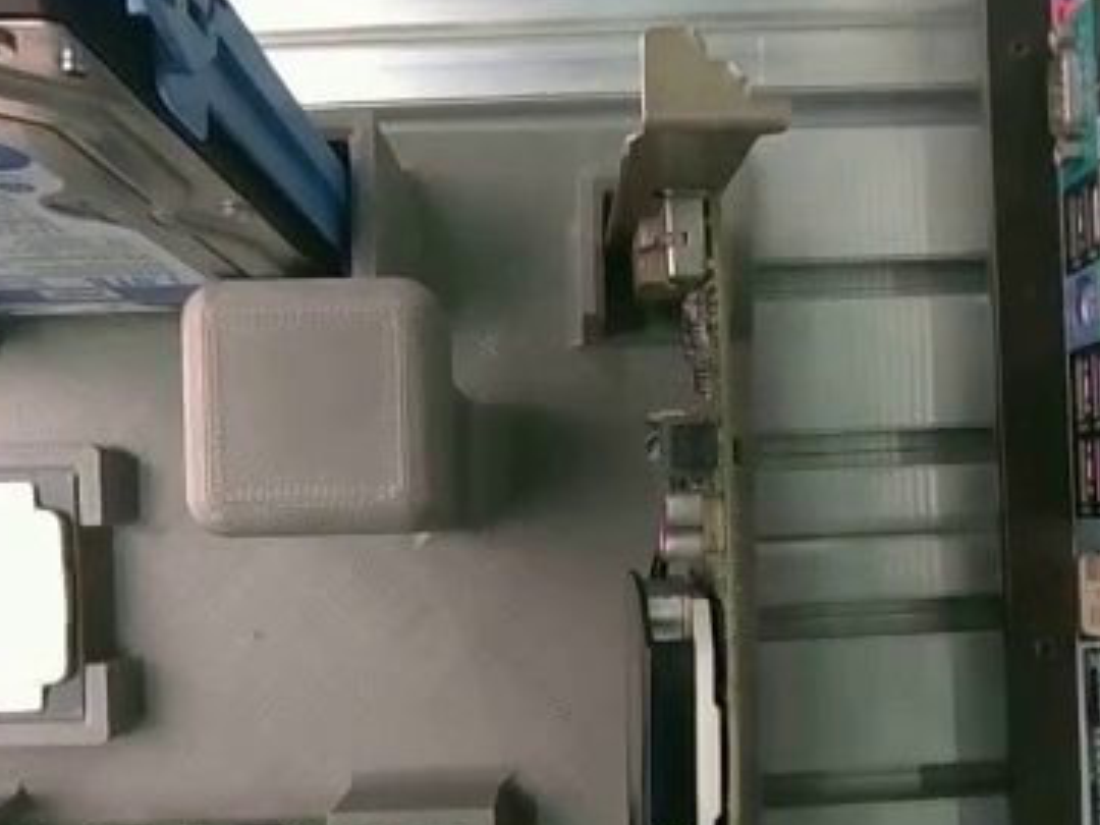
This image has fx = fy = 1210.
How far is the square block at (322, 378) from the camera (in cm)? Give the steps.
Actual span ≈ 2.8 cm
Endpoints: (320, 280), (327, 533)
Span in pixels = √((327 - 320)² + (533 - 280)²) = 253 px
Distance = focal length × actual span / span in pixels = 1210 × 2.8 / 253 = 13.4 cm
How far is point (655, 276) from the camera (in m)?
0.21
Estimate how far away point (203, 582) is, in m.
0.27
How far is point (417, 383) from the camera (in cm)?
13.5
